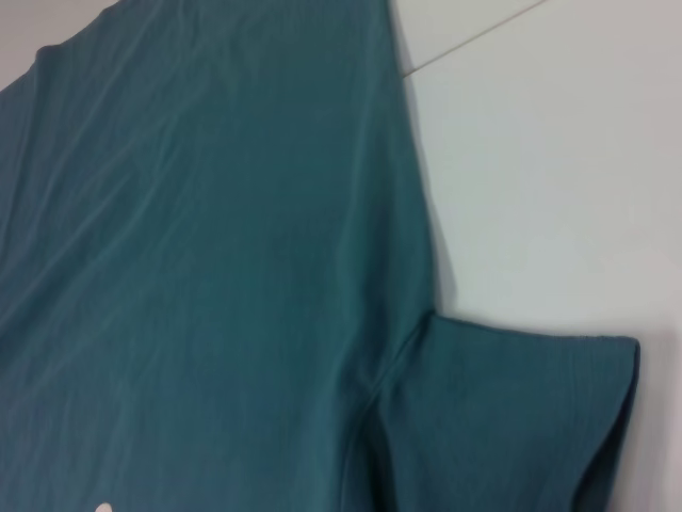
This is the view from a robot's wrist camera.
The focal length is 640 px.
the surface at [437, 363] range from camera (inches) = 9.7
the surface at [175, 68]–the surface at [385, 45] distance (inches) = 7.5
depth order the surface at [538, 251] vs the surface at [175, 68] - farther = surface at [175, 68]
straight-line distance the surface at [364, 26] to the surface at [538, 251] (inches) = 7.5
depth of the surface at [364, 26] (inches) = 14.6
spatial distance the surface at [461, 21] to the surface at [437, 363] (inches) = 7.2
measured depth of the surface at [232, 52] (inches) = 17.3
